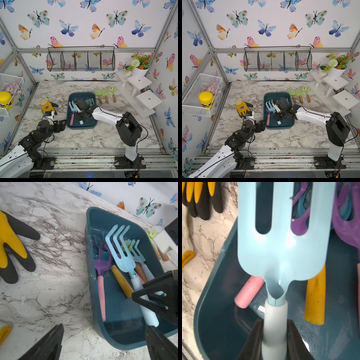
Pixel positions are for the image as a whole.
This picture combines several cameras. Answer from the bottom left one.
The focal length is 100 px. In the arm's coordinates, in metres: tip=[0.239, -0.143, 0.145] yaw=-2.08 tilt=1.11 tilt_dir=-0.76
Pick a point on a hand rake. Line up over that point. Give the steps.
Hand rake: pixel (122, 254)
Spot straight below the gripper: (72, 335)
Error right in the image ≈ 0.079 m
Error up in the image ≈ 0.168 m
Image right, in the arm's axes = (cos(yaw), sin(yaw)) = (cos(-2.08), sin(-2.08)) = (-0.487, -0.873)
Image up, in the arm's axes = (-sin(yaw), cos(yaw)) = (0.873, -0.487)
Move = error right * image right + error up * image up = 0.079 * (-0.487, -0.873) + 0.168 * (0.873, -0.487) = (0.108, -0.151) m
Goal = tip + move = (0.239, -0.143) + (0.108, -0.151) = (0.347, -0.294) m
Length of the move = sqrt(0.108^2 + (-0.151)^2) = 0.186 m
Lined up before the move (within 0.02 m)? 0.186 >= 0.02, so no
